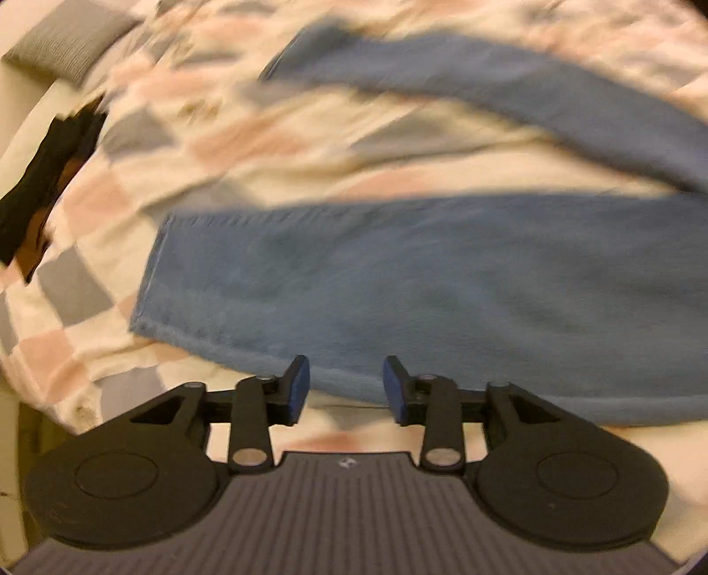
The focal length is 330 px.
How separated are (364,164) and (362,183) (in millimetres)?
30

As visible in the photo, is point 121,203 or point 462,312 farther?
point 121,203

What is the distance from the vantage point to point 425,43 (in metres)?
0.44

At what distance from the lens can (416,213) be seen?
0.30 meters

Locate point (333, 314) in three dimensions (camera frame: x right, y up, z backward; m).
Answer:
(-0.012, -0.029, -0.291)

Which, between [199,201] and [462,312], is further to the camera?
[199,201]

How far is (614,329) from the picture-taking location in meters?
0.20

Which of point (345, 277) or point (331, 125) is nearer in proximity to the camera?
point (345, 277)

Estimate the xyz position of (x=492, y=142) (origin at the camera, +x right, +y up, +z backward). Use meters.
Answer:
(0.164, 0.157, -0.325)

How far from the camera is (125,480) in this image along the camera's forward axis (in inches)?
1.76

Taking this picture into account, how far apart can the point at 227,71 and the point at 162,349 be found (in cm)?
51.2

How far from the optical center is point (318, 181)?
37.0 centimetres

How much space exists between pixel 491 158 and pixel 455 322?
7.58 inches

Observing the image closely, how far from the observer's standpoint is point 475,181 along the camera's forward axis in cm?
30.9

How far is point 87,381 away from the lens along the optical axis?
1.172 feet

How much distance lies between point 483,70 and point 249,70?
408mm

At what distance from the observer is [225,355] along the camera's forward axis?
307 mm
